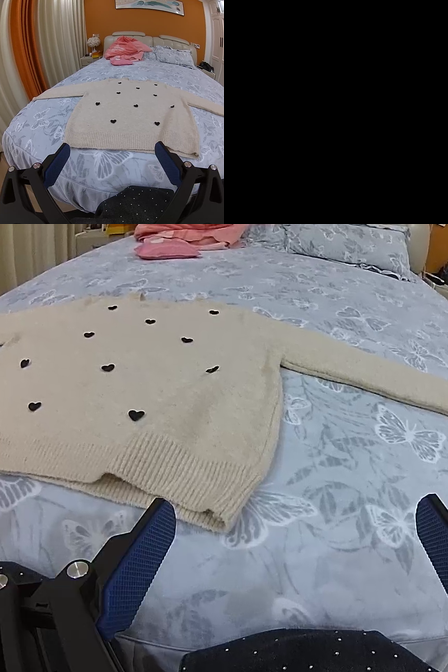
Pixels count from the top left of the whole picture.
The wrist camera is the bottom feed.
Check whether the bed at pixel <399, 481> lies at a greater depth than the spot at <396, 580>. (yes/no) Yes.
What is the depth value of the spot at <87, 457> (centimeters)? 34.0
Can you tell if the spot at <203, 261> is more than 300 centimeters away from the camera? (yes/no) No.
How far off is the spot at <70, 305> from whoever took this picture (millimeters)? 650
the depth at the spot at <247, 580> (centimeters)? 25.8
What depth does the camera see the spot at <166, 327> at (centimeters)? 57.7
